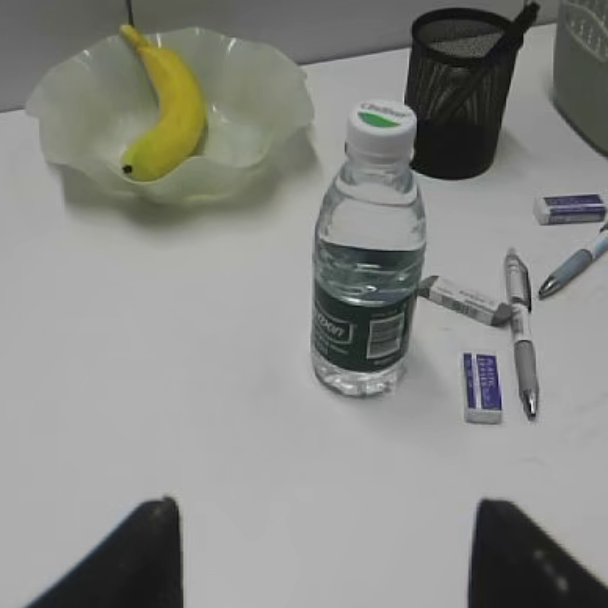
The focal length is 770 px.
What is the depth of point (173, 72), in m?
0.629
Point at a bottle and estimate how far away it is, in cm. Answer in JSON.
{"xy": [372, 220], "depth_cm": 36.7}
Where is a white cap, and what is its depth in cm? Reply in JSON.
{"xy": [381, 126], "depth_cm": 34.4}
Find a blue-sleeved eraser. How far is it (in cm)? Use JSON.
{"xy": [483, 390], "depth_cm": 44.6}
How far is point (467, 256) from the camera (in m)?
0.541
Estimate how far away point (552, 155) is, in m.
0.628
